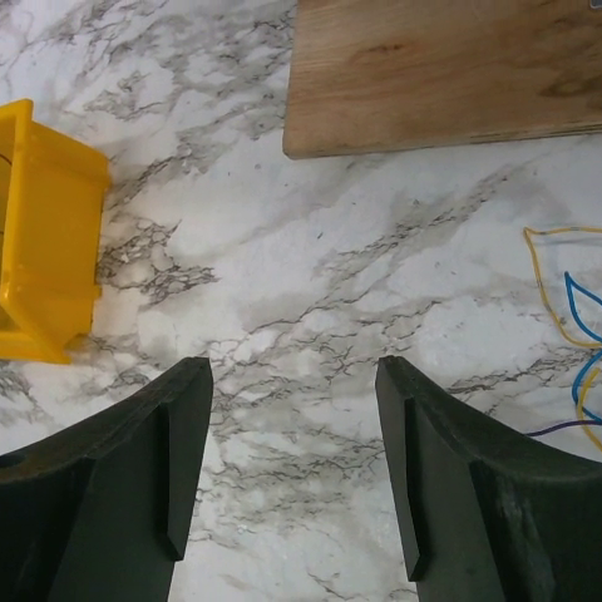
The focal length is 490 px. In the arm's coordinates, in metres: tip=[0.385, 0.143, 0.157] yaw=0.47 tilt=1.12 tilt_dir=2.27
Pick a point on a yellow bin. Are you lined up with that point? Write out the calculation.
Yellow bin: pixel (35, 295)
Spot straight below the gripper: (413, 381)
Gap right in the picture ~ -0.241 m
Gap up in the picture ~ 0.063 m
Picture right, in the arm's axes = (cos(yaw), sin(yaw)) = (cos(0.47), sin(0.47)) = (0.892, 0.453)
Picture up, in the arm's axes = (-sin(yaw), cos(yaw)) = (-0.453, 0.892)
Move = gap right * picture right + gap up * picture up = -0.241 * (0.892, 0.453) + 0.063 * (-0.453, 0.892) = (-0.244, -0.053) m
New position = tip + move = (0.385, 0.143) + (-0.244, -0.053) = (0.141, 0.090) m
Length of the move = sqrt((-0.244)**2 + (-0.053)**2) = 0.250 m
Lined up (within 0.02 m)? 0.250 >= 0.02, so no
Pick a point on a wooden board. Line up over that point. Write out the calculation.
Wooden board: pixel (391, 74)
Spot straight below the gripper: (413, 381)
Gap right in the picture ~ 0.002 m
Gap up in the picture ~ 0.177 m
Picture right, in the arm's axes = (cos(yaw), sin(yaw)) = (cos(0.47), sin(0.47)) = (0.892, 0.453)
Picture up, in the arm's axes = (-sin(yaw), cos(yaw)) = (-0.453, 0.892)
Move = gap right * picture right + gap up * picture up = 0.002 * (0.892, 0.453) + 0.177 * (-0.453, 0.892) = (-0.078, 0.159) m
New position = tip + move = (0.385, 0.143) + (-0.078, 0.159) = (0.307, 0.302) m
Length of the move = sqrt((-0.078)**2 + 0.159**2) = 0.177 m
Lined up before the move (within 0.02 m)? 0.177 >= 0.02, so no
